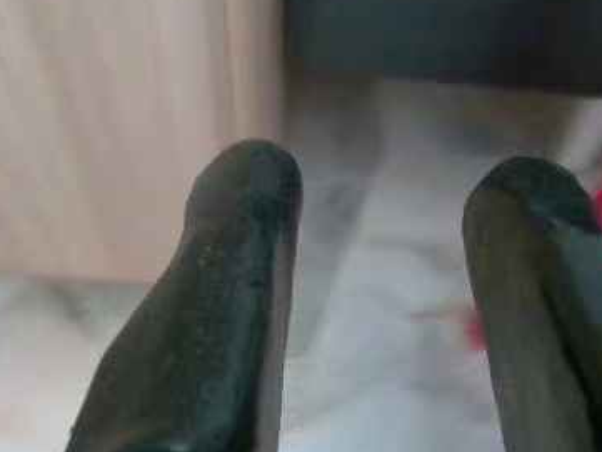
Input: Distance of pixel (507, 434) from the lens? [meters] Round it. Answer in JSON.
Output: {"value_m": 0.09}
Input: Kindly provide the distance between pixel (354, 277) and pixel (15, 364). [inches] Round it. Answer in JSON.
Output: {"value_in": 14}
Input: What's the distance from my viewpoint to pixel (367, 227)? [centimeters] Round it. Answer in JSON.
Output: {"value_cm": 80}
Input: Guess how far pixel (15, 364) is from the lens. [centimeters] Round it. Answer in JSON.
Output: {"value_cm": 69}
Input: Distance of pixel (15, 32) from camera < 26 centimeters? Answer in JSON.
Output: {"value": false}
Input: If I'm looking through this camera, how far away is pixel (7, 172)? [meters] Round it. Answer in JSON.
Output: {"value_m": 0.50}
